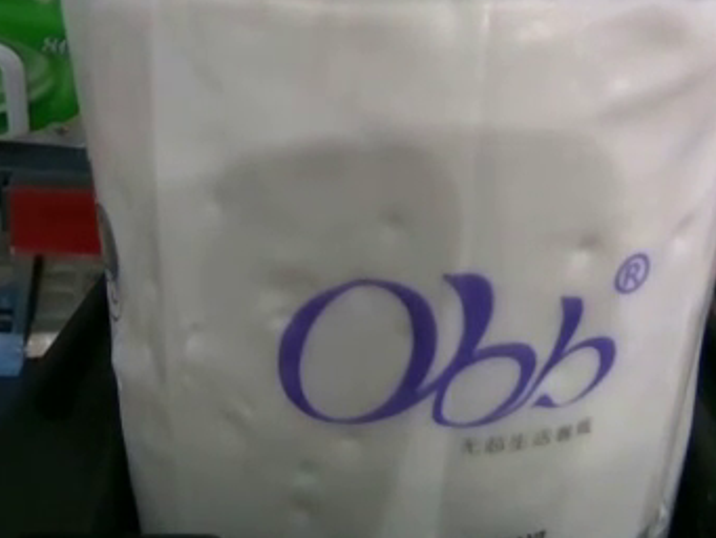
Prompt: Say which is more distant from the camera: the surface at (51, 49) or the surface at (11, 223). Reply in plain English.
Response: the surface at (11, 223)

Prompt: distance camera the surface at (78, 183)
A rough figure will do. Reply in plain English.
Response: About 14 inches.

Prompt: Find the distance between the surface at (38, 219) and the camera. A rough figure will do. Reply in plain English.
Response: Estimated at 14 inches.

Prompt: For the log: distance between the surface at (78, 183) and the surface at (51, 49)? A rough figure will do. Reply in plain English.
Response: Best guess: 3 inches.

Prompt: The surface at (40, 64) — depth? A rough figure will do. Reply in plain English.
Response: Looks like 12 inches.

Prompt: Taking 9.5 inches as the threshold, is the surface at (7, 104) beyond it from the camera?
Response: yep

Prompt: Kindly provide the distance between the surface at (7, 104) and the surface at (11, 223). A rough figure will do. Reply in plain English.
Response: Around 3 inches.

